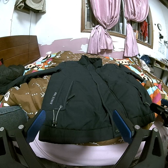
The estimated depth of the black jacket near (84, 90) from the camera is 11.8 inches.
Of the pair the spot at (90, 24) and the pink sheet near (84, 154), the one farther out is the spot at (90, 24).
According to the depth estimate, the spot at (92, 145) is 7.3 inches from the camera.
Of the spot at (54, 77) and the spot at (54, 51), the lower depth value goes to the spot at (54, 77).
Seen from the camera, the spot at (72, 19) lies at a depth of 42.6 inches.
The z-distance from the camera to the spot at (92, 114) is 8.5 inches.
